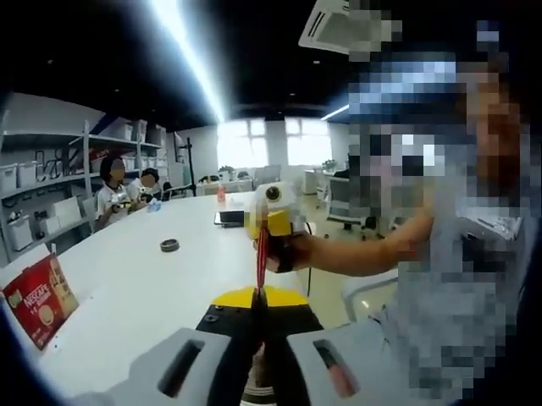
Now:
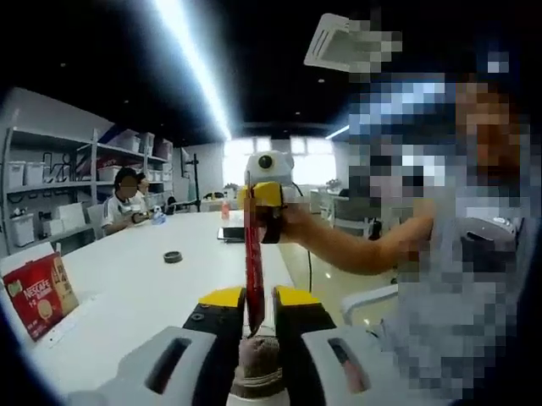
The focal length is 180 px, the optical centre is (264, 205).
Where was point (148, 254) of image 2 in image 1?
[144, 244]
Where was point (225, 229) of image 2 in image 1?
[222, 213]
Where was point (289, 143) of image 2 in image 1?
[283, 124]
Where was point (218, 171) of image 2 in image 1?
[213, 154]
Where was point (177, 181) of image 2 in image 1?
[171, 166]
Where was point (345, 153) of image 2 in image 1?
[342, 134]
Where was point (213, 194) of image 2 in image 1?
[209, 178]
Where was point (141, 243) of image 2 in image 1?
[137, 233]
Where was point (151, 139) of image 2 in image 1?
[143, 126]
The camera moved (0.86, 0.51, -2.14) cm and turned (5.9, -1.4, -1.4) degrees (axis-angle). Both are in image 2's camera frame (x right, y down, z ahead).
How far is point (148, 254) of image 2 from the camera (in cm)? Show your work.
Match in image 1: (144, 244)
Lens distortion: too large to triangulate
Depth ≈ 68.0 cm
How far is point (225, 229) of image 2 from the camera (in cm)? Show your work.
Match in image 1: (222, 213)
Lens distortion: small
With the camera's turn undone = (222, 213) rotated by (-5.9, 1.4, 1.4) degrees = (226, 231)
Parallax in y = 231 - 229 = 2 px, too small to triangulate
Depth ≈ 92.2 cm
